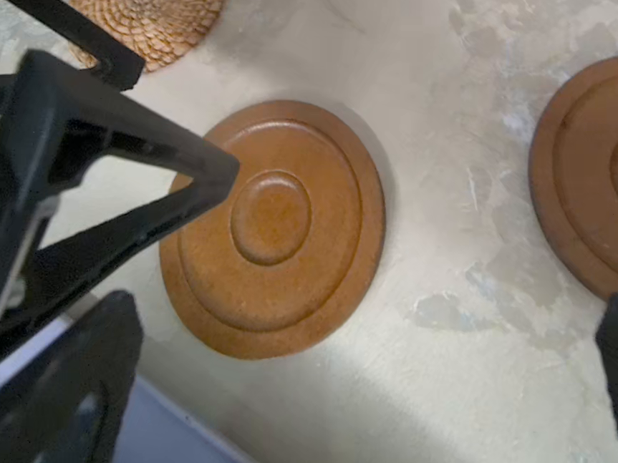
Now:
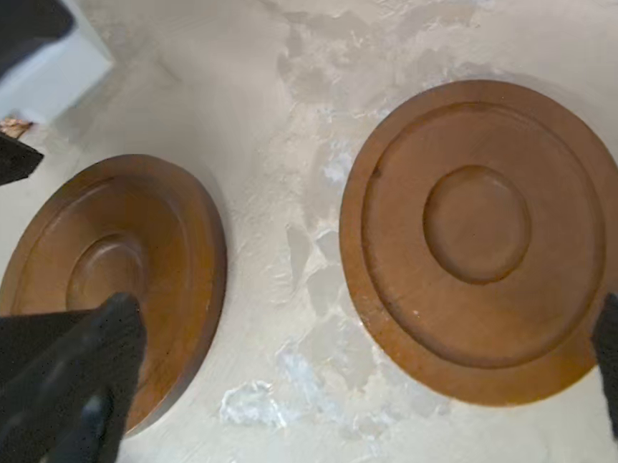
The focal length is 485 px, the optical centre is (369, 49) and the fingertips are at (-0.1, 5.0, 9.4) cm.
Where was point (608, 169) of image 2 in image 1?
out of view
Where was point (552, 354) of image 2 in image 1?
out of view
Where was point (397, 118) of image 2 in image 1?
[582, 79]
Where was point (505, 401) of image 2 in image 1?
out of view
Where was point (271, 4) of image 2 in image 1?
out of view
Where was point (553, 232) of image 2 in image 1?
out of view
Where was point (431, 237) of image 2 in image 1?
out of view
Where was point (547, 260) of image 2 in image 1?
out of view
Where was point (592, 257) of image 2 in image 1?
out of view
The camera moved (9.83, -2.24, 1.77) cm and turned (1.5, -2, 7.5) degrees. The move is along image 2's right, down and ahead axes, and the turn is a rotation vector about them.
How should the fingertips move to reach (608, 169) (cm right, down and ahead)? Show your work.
In image 1: out of view, so can't triangulate
Depth ≈ 18.0 cm
Right of the camera ≈ 8.9 cm
Down from the camera ≈ 4.2 cm
Offset = (right, down, depth) - fingertips = (8.9, 4.2, 18.0) - (-0.1, 5.0, 9.4) = (9.0, -0.8, 8.6) cm
Between the fingers? no
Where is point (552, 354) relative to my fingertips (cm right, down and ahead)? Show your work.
In image 1: out of view, so can't triangulate
Depth ≈ 16.2 cm
Right of the camera ≈ 6.1 cm
Down from the camera ≈ 9.6 cm
Offset = (right, down, depth) - fingertips = (6.1, 9.6, 16.2) - (-0.1, 5.0, 9.4) = (6.2, 4.6, 6.8) cm
Between the fingers? no
